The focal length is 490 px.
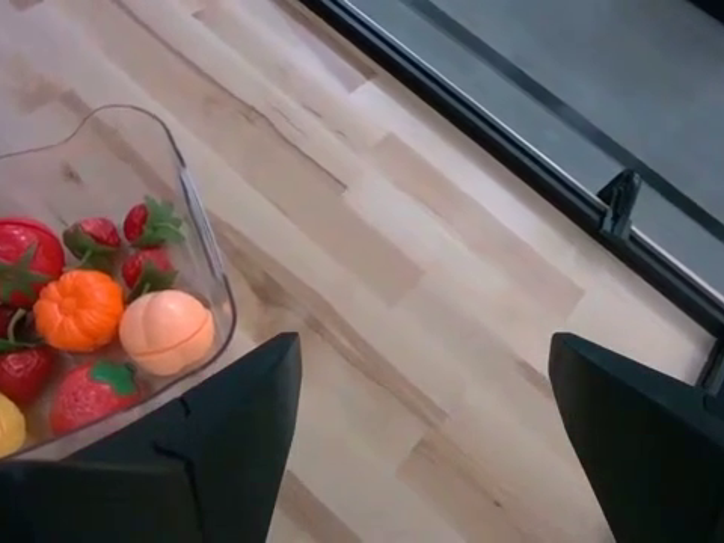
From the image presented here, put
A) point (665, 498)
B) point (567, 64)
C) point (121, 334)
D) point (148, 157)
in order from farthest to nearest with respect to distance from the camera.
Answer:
point (567, 64), point (148, 157), point (121, 334), point (665, 498)

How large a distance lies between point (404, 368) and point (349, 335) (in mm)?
48

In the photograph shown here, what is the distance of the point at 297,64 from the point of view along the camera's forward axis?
46.5 centimetres

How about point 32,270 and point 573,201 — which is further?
point 573,201

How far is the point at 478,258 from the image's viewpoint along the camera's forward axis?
0.408m

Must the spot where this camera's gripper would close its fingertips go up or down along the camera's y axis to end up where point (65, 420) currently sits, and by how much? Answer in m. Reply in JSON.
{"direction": "down", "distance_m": 0.063}

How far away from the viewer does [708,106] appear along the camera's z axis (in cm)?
188.5

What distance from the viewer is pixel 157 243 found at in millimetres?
347

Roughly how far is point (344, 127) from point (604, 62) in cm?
187.6

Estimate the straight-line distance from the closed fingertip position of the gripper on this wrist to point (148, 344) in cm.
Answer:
24.0

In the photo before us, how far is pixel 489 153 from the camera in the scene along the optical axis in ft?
1.491

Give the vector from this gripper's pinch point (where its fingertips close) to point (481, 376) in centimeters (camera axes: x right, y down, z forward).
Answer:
(7.3, 6.1, 25.9)

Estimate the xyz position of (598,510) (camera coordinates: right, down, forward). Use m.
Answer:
(0.169, 0.171, 0.338)

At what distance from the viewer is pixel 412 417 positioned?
0.347 m

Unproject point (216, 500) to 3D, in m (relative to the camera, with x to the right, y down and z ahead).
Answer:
(-0.019, 0.030, 0.066)

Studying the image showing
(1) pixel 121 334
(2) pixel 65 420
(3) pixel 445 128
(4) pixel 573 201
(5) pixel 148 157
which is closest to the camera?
(2) pixel 65 420

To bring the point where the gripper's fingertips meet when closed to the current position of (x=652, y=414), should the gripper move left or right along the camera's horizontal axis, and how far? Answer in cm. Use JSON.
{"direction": "right", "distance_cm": 2.5}

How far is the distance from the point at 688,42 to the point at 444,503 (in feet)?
8.125

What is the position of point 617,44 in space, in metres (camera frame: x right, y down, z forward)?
(1.053, -0.936, 1.944)

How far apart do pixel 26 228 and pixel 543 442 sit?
374 millimetres

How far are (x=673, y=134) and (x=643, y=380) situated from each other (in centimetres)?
210.7

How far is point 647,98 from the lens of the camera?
6.020ft

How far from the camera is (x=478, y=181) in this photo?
1.447ft

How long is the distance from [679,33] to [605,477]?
2.627 metres

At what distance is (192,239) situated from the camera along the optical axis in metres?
0.379

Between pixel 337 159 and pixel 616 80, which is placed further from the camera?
pixel 616 80

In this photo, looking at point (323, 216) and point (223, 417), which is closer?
point (223, 417)
